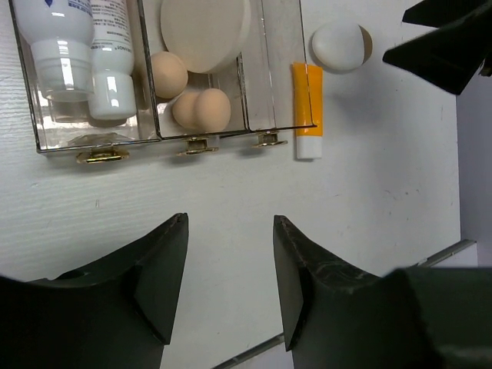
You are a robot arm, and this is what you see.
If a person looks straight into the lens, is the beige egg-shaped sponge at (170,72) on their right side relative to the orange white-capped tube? yes
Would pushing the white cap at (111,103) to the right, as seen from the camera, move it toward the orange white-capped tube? yes
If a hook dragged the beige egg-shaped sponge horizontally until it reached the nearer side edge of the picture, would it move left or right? left
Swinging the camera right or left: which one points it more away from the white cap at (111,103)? right
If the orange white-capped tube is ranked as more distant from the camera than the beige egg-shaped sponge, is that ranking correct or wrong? correct
